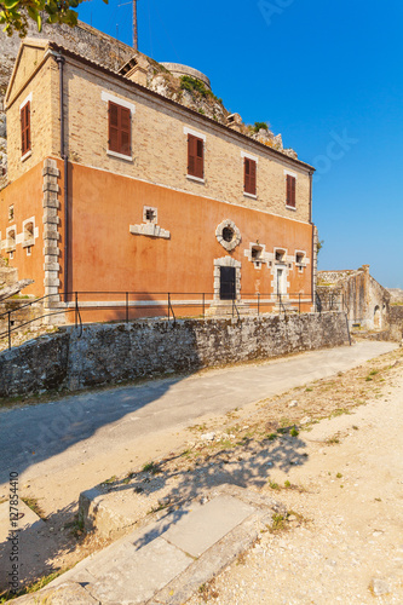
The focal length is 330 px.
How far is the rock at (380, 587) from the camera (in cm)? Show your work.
Opposite edges: (369, 587), (389, 587)
Actual size ≈ 16.9 cm
Size in pixels = 389 - 369 = 20 px
Distance = focal length × actual size / size in pixels = 330 × 16.9 / 20 = 278.8 cm
